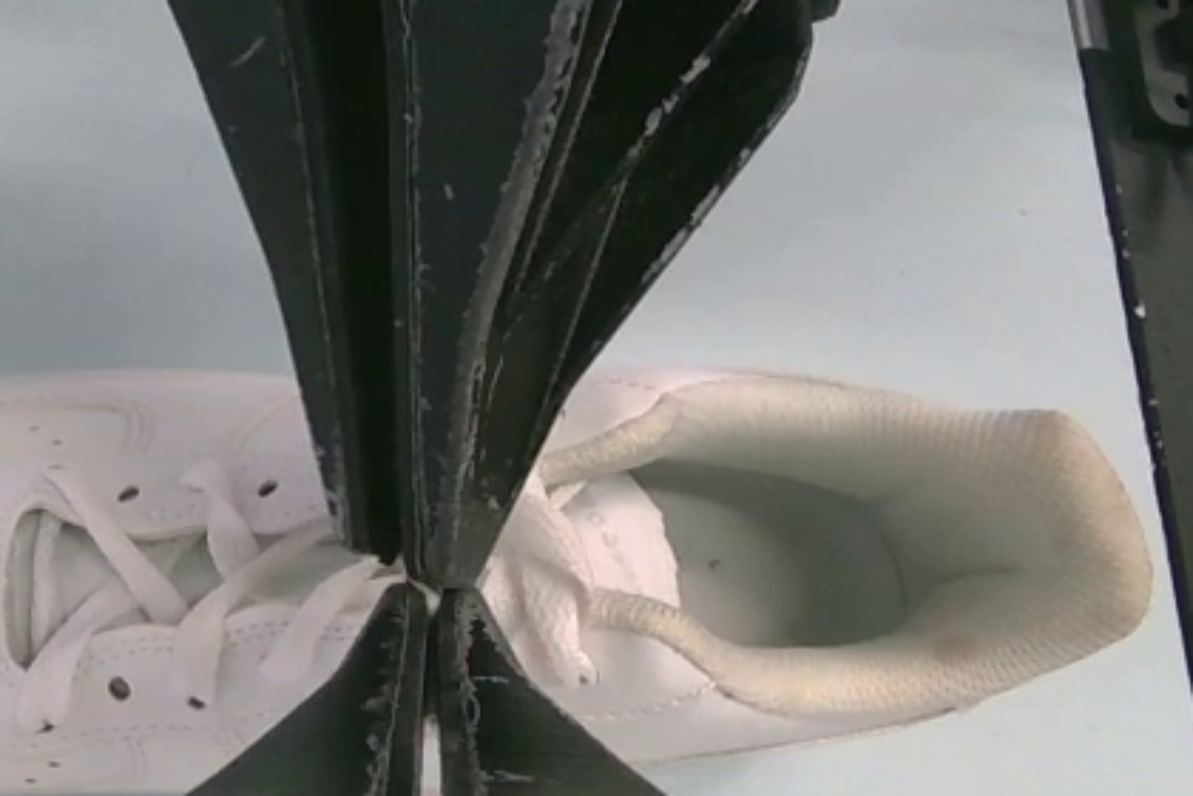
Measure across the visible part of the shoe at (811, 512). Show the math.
Actual size ≈ 7.0 cm
Endpoints: (802, 378), (828, 738)
Apparent size = √((828 − 802)² + (738 − 378)²) = 361 px
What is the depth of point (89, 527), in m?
0.191
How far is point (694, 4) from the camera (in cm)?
11.7
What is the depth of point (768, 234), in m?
0.336
